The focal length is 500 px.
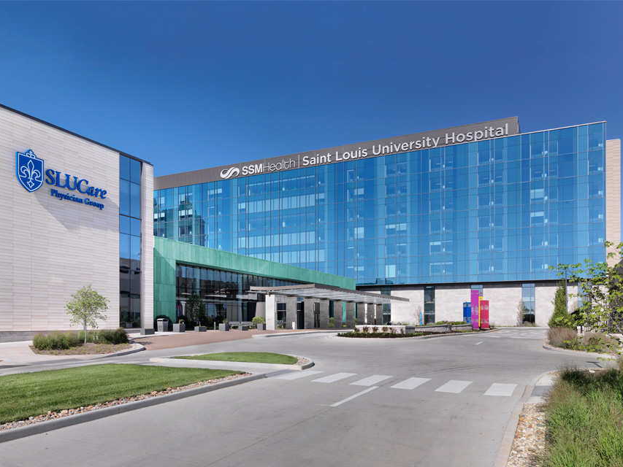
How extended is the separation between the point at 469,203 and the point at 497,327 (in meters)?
19.2

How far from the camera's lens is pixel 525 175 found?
75.5 metres

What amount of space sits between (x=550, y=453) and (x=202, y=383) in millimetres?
9670

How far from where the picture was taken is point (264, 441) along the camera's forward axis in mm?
8237

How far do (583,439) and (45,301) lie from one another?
36.5m

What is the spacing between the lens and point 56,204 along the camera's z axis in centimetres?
3715

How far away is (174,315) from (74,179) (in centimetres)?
1851

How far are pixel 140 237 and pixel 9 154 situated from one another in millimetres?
14212

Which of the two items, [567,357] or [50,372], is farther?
[567,357]

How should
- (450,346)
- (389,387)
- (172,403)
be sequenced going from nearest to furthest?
(172,403) < (389,387) < (450,346)

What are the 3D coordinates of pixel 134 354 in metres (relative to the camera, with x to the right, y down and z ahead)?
(-9.11, 6.24, 25.44)

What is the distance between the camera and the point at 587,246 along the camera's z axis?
2822 inches

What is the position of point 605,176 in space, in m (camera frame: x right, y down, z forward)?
(41.60, -8.12, 71.47)

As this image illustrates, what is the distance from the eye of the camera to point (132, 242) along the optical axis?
1754 inches

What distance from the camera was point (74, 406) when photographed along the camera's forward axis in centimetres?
1030

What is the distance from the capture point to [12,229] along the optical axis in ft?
110

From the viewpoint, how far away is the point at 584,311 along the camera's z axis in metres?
9.31

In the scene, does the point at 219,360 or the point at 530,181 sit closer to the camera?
the point at 219,360

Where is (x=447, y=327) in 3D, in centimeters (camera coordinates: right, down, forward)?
(1495, 1035, 5526)

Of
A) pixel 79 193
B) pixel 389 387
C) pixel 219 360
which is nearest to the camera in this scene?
pixel 389 387

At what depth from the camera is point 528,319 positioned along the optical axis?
77.4 metres

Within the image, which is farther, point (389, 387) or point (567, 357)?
point (567, 357)

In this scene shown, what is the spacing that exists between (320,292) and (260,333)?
11.4 m
